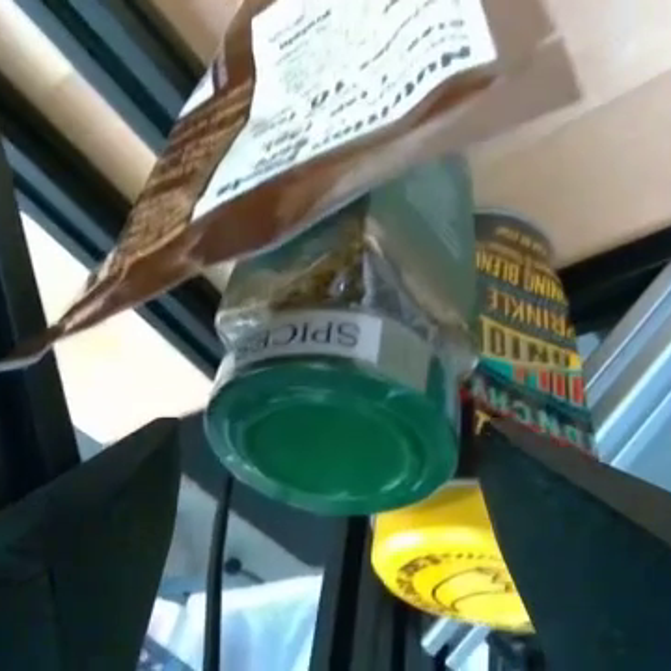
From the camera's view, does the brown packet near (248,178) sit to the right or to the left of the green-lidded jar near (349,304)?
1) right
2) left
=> 2)
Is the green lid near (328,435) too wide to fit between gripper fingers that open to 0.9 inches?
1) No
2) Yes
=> 2)
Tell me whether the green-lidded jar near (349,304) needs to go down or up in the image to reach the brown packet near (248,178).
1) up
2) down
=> 1)
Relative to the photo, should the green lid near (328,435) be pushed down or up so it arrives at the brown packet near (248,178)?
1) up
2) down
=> 1)
